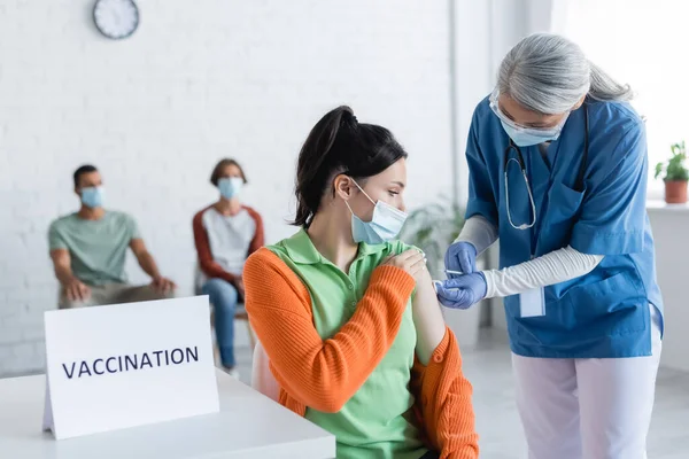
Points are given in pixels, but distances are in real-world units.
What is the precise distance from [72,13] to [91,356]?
3525 mm

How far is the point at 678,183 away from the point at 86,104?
291 cm

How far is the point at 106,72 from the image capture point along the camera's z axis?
179 inches

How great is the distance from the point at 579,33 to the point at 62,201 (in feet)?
9.23

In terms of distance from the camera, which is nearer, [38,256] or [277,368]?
[277,368]

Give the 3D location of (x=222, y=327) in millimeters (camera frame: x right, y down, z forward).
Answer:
(-578, 464, 4258)

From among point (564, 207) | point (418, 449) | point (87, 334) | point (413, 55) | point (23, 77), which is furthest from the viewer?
point (413, 55)

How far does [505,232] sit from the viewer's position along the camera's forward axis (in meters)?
2.09

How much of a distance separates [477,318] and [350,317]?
3.55 m

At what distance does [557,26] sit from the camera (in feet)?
15.9

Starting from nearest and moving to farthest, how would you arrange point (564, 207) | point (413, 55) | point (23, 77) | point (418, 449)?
point (418, 449)
point (564, 207)
point (23, 77)
point (413, 55)

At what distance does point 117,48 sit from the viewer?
15.0 ft

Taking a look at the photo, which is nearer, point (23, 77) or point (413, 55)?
point (23, 77)

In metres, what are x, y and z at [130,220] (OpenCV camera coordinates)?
(-1.03, -0.04, 4.32)

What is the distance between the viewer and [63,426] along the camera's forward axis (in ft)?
4.25

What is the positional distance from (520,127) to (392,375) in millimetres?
631

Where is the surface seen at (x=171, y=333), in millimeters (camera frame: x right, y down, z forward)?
(-266, 160, 1386)

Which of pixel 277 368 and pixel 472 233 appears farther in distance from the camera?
pixel 472 233

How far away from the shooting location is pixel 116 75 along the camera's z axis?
4.57 meters

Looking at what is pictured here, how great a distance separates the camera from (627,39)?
4605 mm

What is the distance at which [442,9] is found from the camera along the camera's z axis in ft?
17.4

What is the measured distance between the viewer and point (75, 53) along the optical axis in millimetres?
4488

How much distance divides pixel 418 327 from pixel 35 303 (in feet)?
10.7
